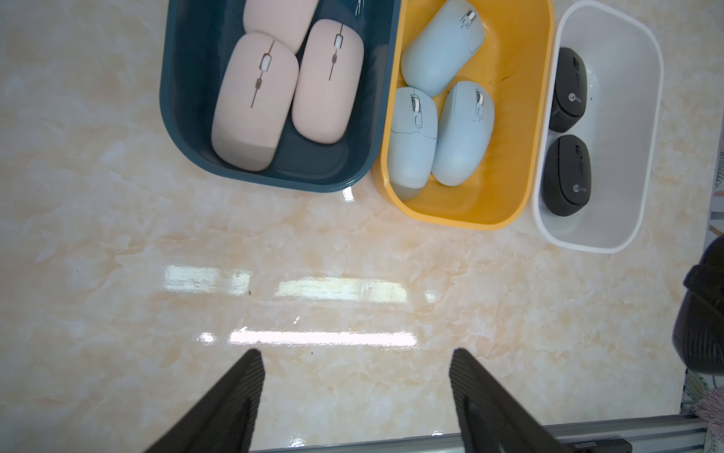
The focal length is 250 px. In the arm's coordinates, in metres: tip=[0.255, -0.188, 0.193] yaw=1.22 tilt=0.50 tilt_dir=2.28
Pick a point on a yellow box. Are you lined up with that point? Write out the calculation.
Yellow box: pixel (509, 67)
Spot straight below the gripper: (315, 265)
Error right in the image: about 0.224 m
Error up in the image: about 0.210 m
Image right, in the arm's axes = (cos(yaw), sin(yaw)) = (cos(1.22), sin(1.22)) = (0.344, 0.939)
Image up, in the arm's axes = (-sin(yaw), cos(yaw)) = (-0.939, 0.344)
Move = error right * image right + error up * image up = 0.224 * (0.344, 0.939) + 0.210 * (-0.939, 0.344) = (-0.120, 0.283) m
New position = tip + move = (0.255, -0.188) + (-0.120, 0.283) = (0.135, 0.095) m
Length of the move = sqrt((-0.120)^2 + 0.283^2) = 0.307 m
Lined up (within 0.02 m)? 0.307 >= 0.02, so no
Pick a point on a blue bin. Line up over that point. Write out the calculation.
Blue bin: pixel (204, 29)
Spot straight below the gripper: (315, 265)
Error right in the image: about -0.092 m
Error up in the image: about 0.199 m
Image right, in the arm's axes = (cos(yaw), sin(yaw)) = (cos(1.22), sin(1.22)) = (0.344, 0.939)
Image up, in the arm's axes = (-sin(yaw), cos(yaw)) = (-0.939, 0.344)
Move = error right * image right + error up * image up = -0.092 * (0.344, 0.939) + 0.199 * (-0.939, 0.344) = (-0.219, -0.018) m
New position = tip + move = (0.255, -0.188) + (-0.219, -0.018) = (0.036, -0.206) m
Length of the move = sqrt((-0.219)^2 + (-0.018)^2) = 0.220 m
Lined up to begin with (within 0.02 m)? 0.220 >= 0.02, so no
